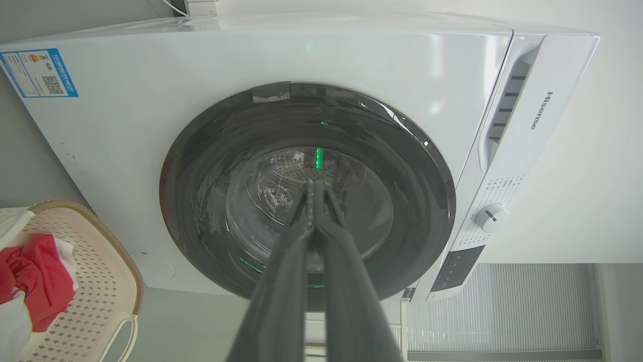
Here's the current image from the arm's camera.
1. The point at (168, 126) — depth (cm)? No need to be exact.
Roughly 37cm.
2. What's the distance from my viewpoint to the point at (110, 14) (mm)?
Roughly 586mm.
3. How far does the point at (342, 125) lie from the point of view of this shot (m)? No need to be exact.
Roughly 0.32m.
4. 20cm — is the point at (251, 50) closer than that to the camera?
No.
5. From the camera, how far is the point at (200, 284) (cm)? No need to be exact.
Roughly 62cm.
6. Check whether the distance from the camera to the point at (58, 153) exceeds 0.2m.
Yes.
